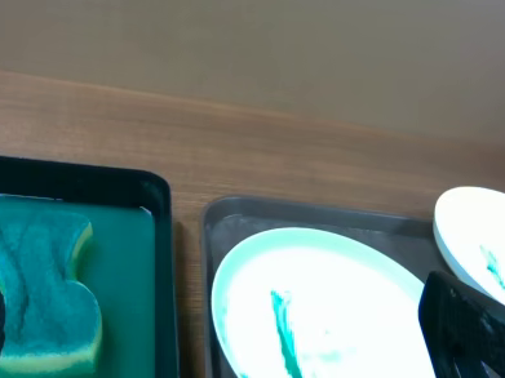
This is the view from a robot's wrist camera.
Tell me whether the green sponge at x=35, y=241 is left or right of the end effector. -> left
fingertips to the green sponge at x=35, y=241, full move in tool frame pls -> left: 4.6 inches, down: 4.2 inches, forward: 6.0 inches
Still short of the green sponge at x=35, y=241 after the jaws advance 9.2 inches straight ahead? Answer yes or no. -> no
